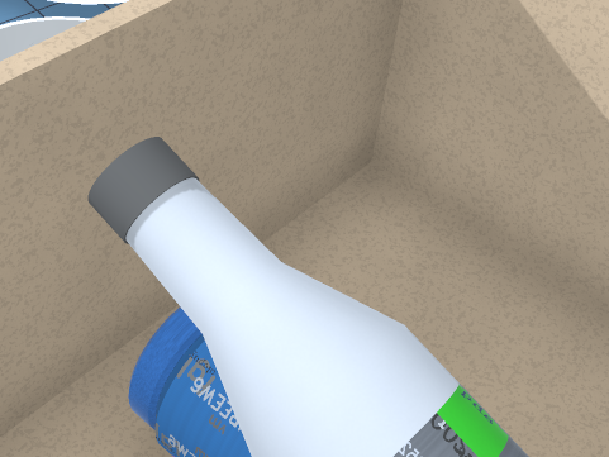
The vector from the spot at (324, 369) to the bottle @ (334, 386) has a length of 0.6 centimeters.
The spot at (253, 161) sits 43.0 centimeters from the camera.
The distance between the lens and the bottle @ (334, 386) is 25.3 centimeters.
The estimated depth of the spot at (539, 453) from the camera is 41.0 centimeters.
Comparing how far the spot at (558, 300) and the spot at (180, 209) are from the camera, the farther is the spot at (558, 300).
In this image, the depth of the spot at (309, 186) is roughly 48.8 centimeters.
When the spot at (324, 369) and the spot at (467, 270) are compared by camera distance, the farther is the spot at (467, 270).
